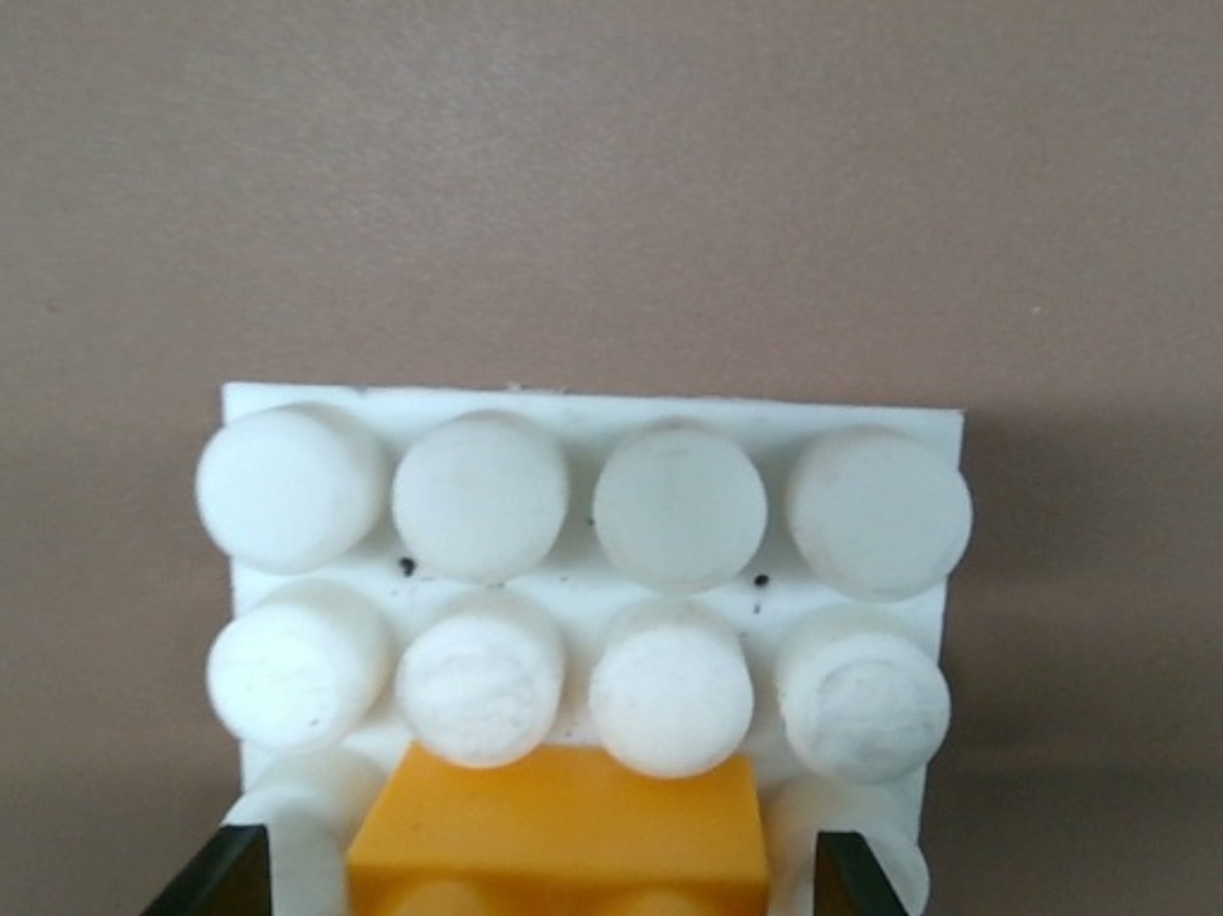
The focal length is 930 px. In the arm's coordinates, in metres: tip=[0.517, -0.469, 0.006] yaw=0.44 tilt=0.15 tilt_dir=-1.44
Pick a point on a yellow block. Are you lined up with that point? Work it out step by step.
Yellow block: at (555, 860)
Spot straight below the gripper: (546, 849)
Offset right in the picture ≈ 0.004 m
Offset up in the picture ≈ 0.015 m
Picture right, in the arm's axes = (cos(yaw), sin(yaw)) = (cos(0.44), sin(0.44)) = (0.905, 0.426)
Picture up, in the arm's axes = (-sin(yaw), cos(yaw)) = (-0.426, 0.905)
Move = offset right × picture right + offset up × picture up = 0.004 × (0.905, 0.426) + 0.015 × (-0.426, 0.905) = (-0.003, 0.015) m
Target = tip + move = (0.517, -0.469) + (-0.003, 0.015) = (0.514, -0.454) m
Distance to move = √((-0.003)² + 0.015²) = 0.015 m
Lined up (within 0.02 m)? 0.015 < 0.02, so yes
